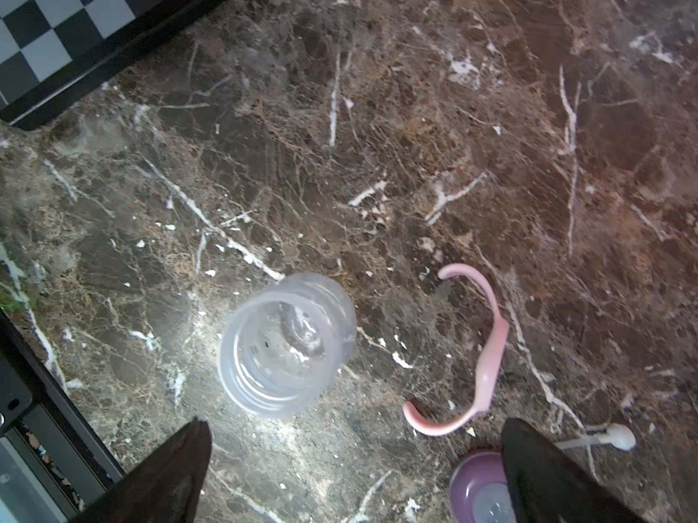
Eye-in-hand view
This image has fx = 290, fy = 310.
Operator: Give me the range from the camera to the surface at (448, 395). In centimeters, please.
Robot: I'd say 26.1cm.
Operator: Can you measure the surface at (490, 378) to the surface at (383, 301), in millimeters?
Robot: About 102mm apart.
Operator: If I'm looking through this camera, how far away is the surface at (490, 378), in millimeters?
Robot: I'd estimate 201mm.
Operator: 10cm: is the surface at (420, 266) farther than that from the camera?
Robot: yes
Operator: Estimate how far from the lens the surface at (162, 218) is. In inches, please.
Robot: Somewhere near 10.7in.
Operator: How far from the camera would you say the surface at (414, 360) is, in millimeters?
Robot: 263mm from the camera.
